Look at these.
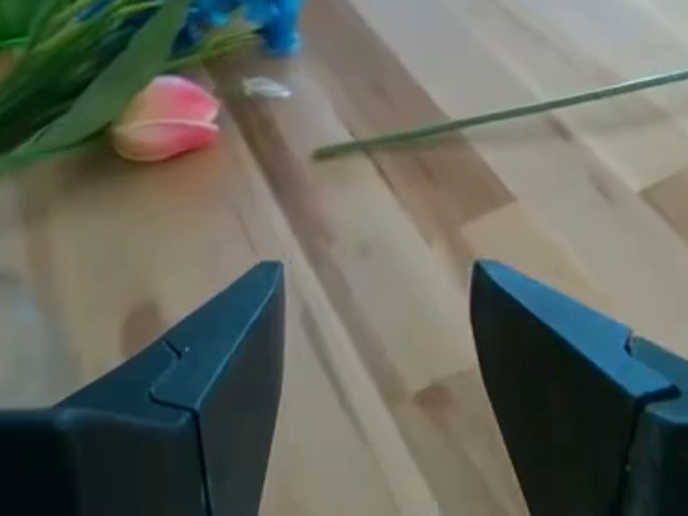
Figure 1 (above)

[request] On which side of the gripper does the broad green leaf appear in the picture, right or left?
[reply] left
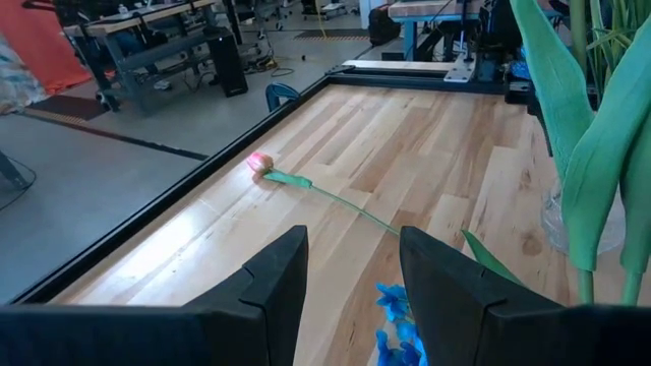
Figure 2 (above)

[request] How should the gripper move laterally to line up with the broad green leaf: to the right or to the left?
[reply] right
